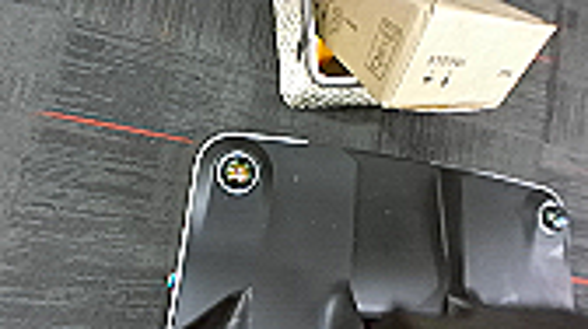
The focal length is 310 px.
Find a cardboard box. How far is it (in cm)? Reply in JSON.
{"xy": [439, 54], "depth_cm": 43.5}
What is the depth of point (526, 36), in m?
0.479
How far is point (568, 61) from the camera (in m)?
0.954
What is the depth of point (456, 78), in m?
0.482
